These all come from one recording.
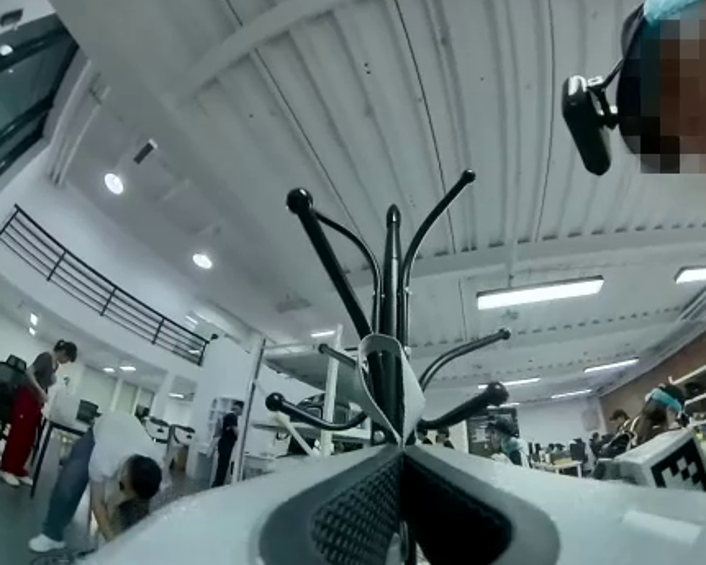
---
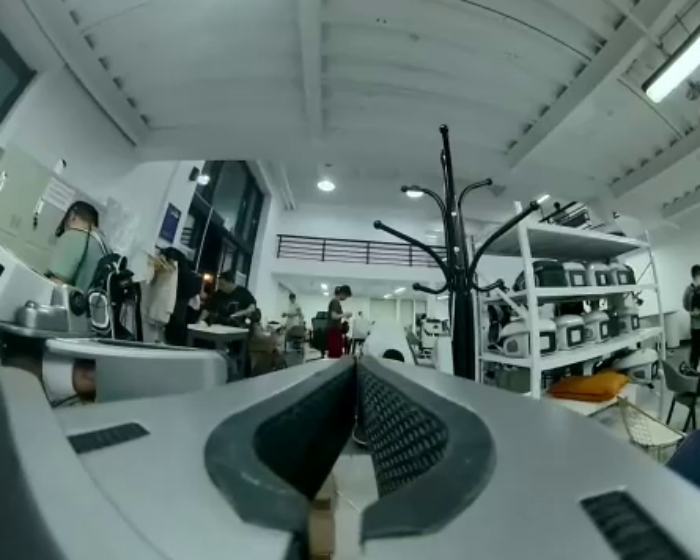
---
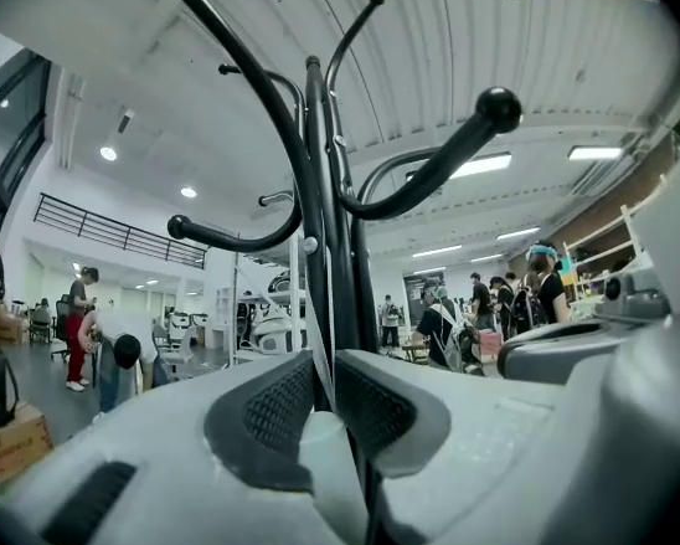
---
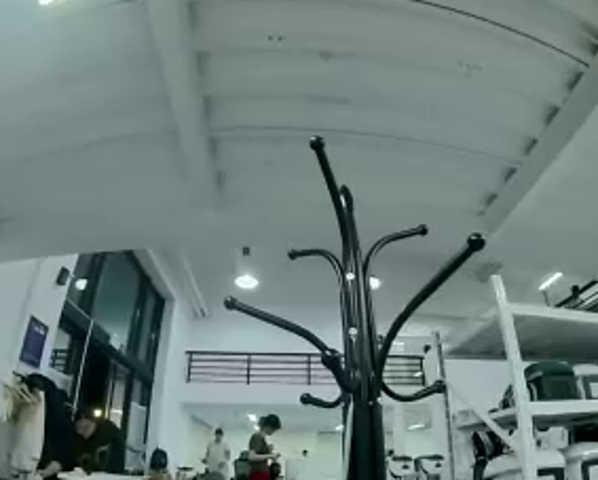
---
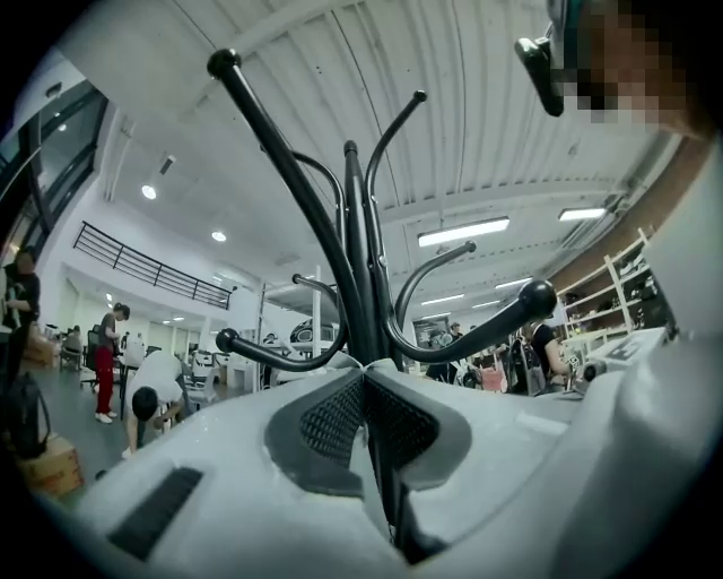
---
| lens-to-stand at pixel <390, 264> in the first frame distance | 0.37 m |
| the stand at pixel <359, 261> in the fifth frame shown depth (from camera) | 0.17 m |
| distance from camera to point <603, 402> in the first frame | 2.84 m |
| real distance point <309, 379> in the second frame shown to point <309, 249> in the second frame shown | 5.04 m |
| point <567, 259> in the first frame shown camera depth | 1.67 m |
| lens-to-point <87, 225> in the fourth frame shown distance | 2.11 m |
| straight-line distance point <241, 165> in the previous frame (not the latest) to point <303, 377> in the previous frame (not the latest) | 3.82 m |
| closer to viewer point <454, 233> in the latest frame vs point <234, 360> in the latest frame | Point <454, 233> in the latest frame |
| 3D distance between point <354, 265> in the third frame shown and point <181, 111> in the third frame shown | 2.06 m |
